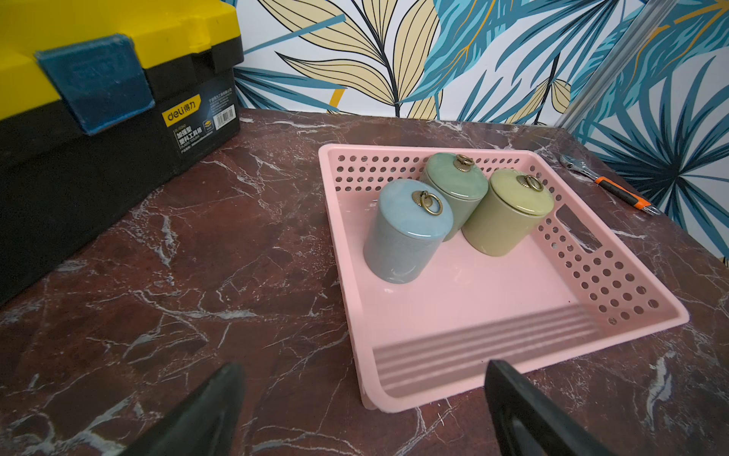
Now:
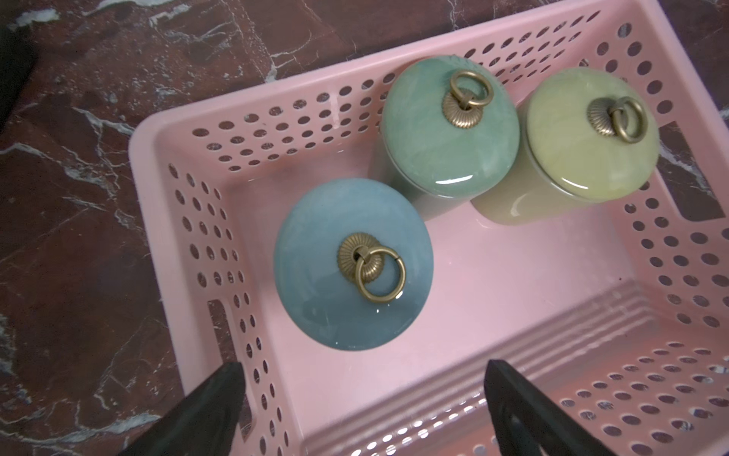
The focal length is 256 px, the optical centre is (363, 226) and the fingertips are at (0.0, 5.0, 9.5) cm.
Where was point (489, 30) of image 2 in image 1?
[468, 151]
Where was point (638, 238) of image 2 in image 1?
[571, 272]
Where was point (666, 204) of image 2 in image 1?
[575, 245]
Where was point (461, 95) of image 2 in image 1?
[461, 159]
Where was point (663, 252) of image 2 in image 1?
[585, 277]
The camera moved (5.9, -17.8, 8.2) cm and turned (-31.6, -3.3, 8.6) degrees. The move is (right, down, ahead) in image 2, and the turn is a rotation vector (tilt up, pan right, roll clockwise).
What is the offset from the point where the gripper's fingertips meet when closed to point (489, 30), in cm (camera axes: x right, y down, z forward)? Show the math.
In image 1: (468, 151)
Lens distortion: small
With the camera's turn undone = (468, 151) rotated by (31.6, 3.3, -8.6) degrees = (508, -94)
Shift in y = -94 - 30 = -124 px
Pixels from centre = -94 - 226 = -320 px
Depth = (focal length * move down - pixels from centre * move ahead) / shift = (256 * (-17.8) - (-320) * 8.2) / (-124) = (-4556.8 - (-2624)) / (-124) = -1932.8 / (-124) = 15.6 cm
Right of the camera ≈ 7.7 cm
Down from the camera ≈ -11.2 cm
Offset = (right, down, depth) - fingertips = (7.7, -11.2, 15.6) - (0.0, 5.0, 9.5) = (7.7, -16.2, 6.1) cm
Between the fingers? no
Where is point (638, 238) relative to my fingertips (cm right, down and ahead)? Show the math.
In image 1: (571, 272)
Lens distortion: small
With the camera's turn undone = (571, 272) rotated by (31.6, 3.3, -8.6) degrees = (613, 85)
Shift in y = 85 - 238 = -153 px
Pixels from centre = 85 - 226 = -141 px
Depth = (focal length * move down - pixels from centre * move ahead) / shift = (256 * (-17.8) - (-141) * 8.2) / (-153) = (-4556.8 - (-1156.2)) / (-153) = -3400.6 / (-153) = 22.2 cm
Right of the camera ≈ 24.0 cm
Down from the camera ≈ 0.9 cm
Offset = (right, down, depth) - fingertips = (24.0, 0.9, 22.2) - (0.0, 5.0, 9.5) = (24.0, -4.1, 12.7) cm
Between the fingers? no
